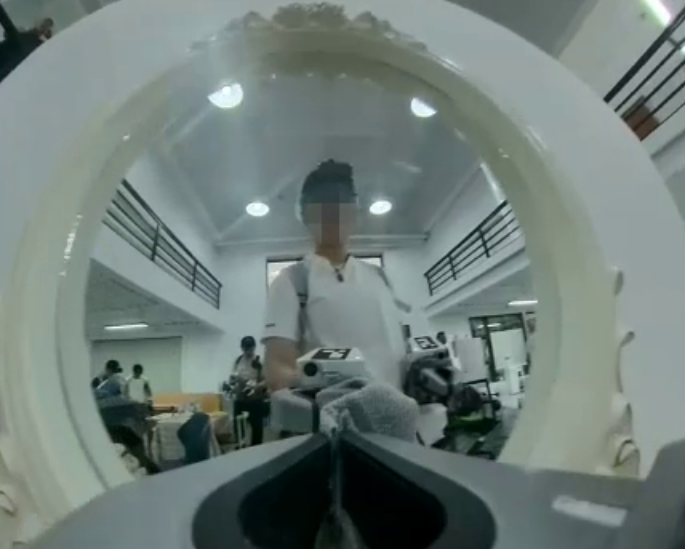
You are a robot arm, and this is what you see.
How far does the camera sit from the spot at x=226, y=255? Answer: About 607.6cm.
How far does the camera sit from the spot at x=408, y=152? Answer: About 460.4cm.
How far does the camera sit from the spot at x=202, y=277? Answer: About 484.6cm.
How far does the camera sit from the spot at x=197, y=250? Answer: About 481.5cm.
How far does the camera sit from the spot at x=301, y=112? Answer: About 365.8cm.
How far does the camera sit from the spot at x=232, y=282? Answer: About 580.2cm.
